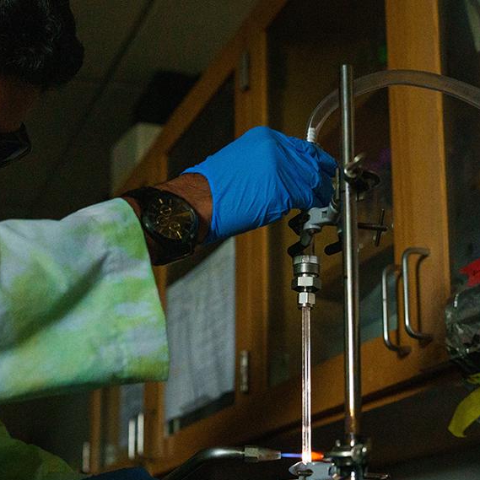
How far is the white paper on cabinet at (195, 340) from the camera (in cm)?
202.1
